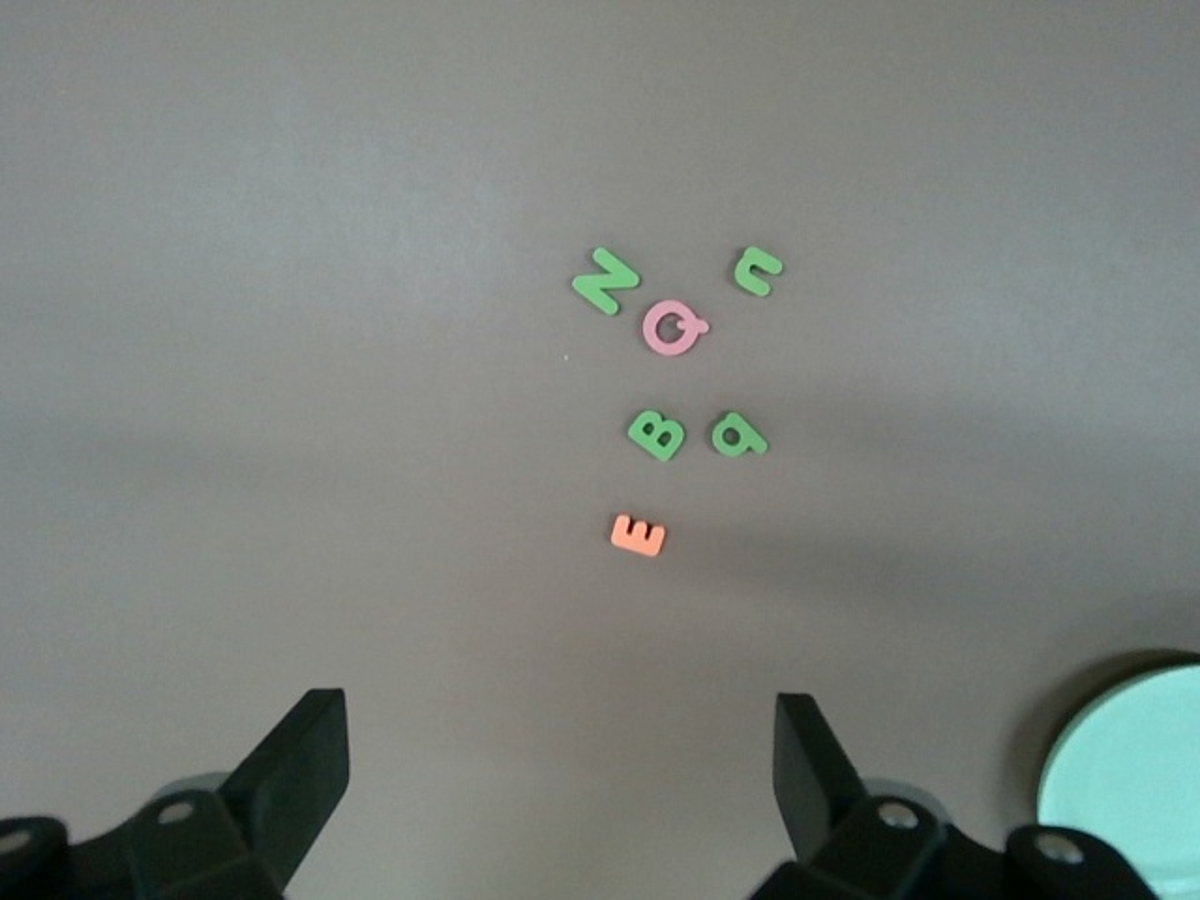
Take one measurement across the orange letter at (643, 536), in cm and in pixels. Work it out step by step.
Real size ≈ 3.6 cm
Endpoints: (611, 528), (665, 543)
Apparent size = sqrt((665 - 611)^2 + (543 - 528)^2) = 56 px
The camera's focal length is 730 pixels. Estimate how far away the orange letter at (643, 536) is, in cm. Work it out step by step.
Distance = focal length * real size / apparent size = 730 * 3.6 / 56 = 46.9 cm
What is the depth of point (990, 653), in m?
0.48
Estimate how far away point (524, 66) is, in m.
0.42
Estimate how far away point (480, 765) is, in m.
0.51
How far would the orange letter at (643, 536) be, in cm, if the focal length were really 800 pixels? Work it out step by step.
Distance = focal length * real size / apparent size = 800 * 3.6 / 56 = 51.4 cm
